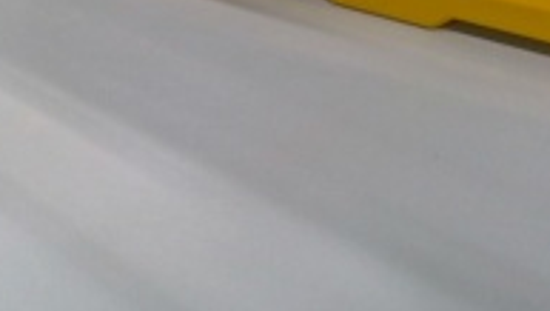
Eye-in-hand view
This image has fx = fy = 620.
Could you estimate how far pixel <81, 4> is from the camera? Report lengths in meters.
That's 0.316 m.
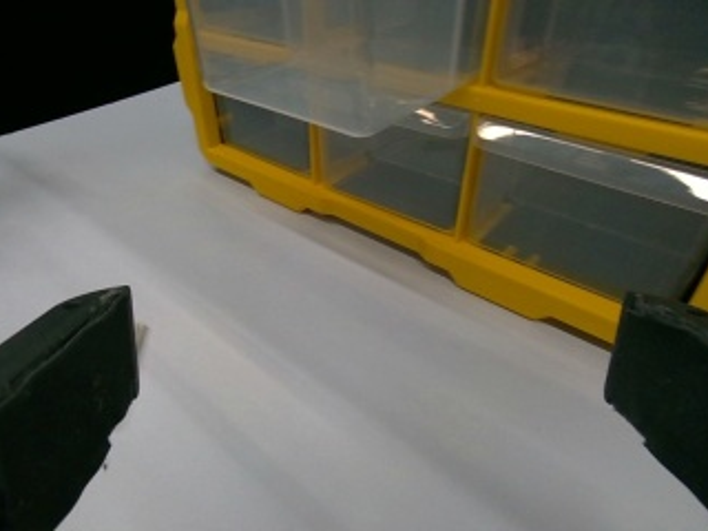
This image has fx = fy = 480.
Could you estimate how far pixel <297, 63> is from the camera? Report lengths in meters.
That's 0.204 m.
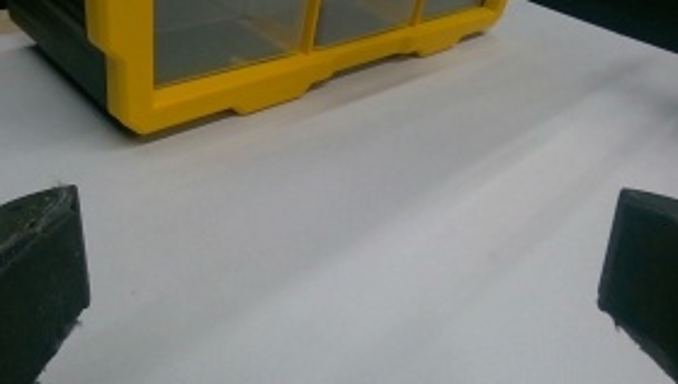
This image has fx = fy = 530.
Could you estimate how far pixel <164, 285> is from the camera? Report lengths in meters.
That's 0.205 m.
